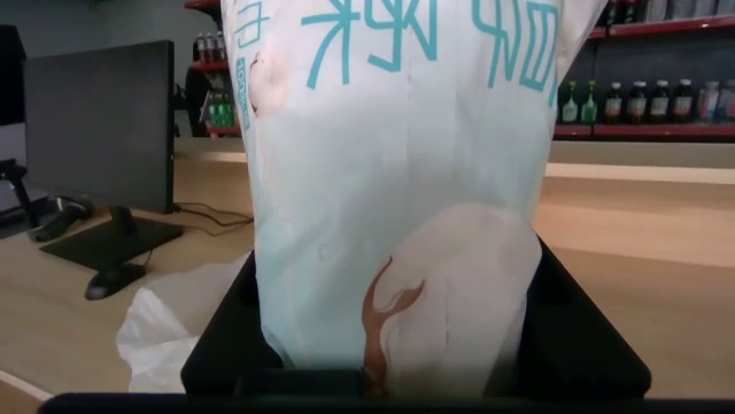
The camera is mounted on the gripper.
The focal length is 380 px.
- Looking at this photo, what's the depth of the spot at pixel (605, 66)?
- Maybe 171.8cm.
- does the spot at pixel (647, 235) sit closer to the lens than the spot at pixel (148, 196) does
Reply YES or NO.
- YES
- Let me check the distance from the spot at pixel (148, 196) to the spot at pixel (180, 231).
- Roughly 15.2cm in a straight line.
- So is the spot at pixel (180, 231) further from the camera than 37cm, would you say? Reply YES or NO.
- YES
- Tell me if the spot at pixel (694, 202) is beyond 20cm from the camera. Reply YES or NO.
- YES
